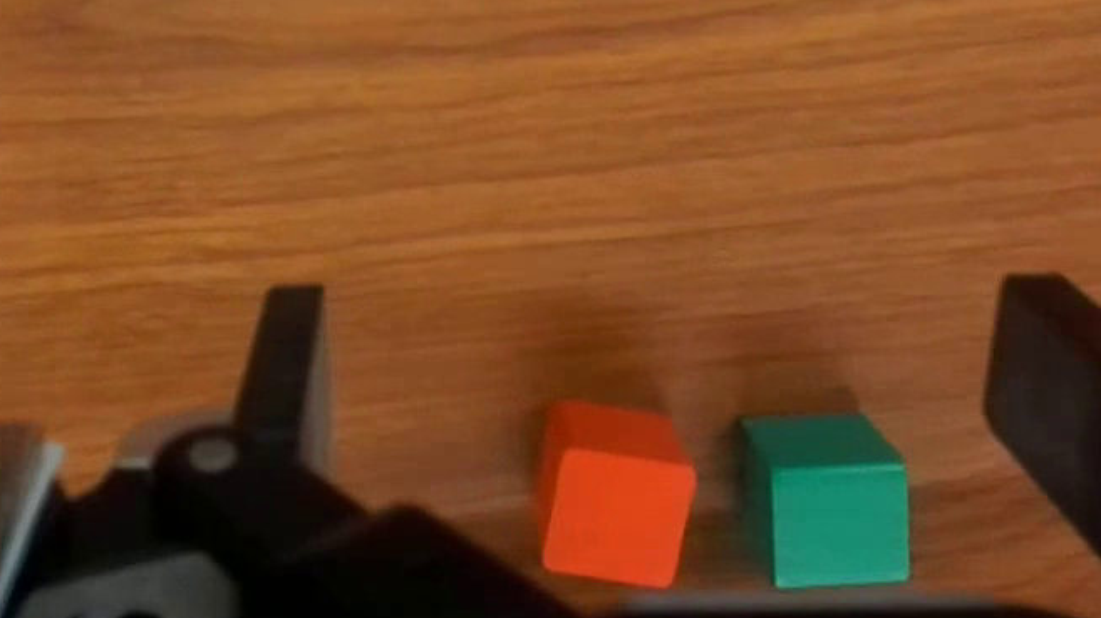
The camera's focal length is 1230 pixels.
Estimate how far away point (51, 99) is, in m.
0.282
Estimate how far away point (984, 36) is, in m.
0.278
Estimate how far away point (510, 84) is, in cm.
28.0
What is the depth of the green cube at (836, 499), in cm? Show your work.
True size ≈ 3.7 cm
Endpoints: (740, 504), (909, 497)
Size in pixels = sqrt((909 - 740)^2 + (504 - 497)^2) = 169 px
Depth = focal length * true size / size in pixels = 1230 * 3.7 / 169 = 26.9 cm
